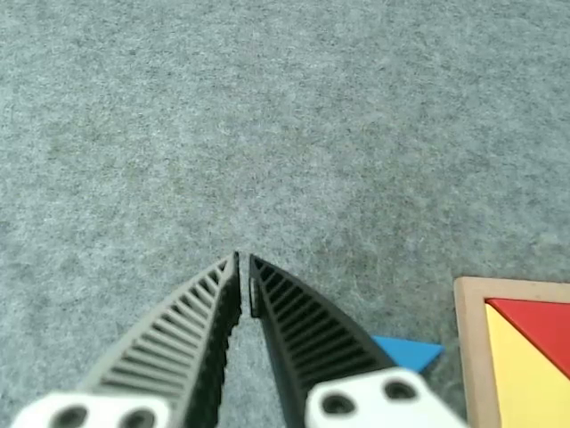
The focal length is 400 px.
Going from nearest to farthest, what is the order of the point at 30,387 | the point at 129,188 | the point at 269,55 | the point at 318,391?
the point at 318,391 < the point at 30,387 < the point at 129,188 < the point at 269,55

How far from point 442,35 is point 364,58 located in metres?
0.060

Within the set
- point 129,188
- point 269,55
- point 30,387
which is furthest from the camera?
point 269,55

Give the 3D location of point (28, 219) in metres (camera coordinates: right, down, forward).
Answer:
(-0.133, 0.002, 0.210)

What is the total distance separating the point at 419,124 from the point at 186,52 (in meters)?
0.156

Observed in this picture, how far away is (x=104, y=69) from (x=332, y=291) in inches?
7.76

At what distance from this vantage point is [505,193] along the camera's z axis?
0.224 meters

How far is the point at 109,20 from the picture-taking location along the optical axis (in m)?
0.274

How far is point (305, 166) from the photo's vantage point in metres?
0.229

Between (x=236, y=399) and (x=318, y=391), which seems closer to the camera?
(x=318, y=391)

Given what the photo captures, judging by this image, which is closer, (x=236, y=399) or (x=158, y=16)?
(x=236, y=399)

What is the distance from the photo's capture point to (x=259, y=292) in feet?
0.378

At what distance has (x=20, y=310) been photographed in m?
0.191

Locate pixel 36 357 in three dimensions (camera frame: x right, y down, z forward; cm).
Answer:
(-11.2, 6.4, 18.2)

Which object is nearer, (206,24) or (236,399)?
(236,399)

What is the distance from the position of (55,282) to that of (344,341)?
0.165 metres

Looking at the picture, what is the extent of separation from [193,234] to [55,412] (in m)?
0.143

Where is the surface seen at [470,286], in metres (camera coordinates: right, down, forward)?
(0.090, 0.034, 0.194)

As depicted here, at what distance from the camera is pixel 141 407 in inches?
2.75

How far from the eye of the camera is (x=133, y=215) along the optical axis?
213 millimetres

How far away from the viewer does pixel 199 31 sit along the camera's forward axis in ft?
0.890

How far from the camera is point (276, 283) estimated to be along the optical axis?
11.8 centimetres

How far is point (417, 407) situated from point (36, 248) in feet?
0.657
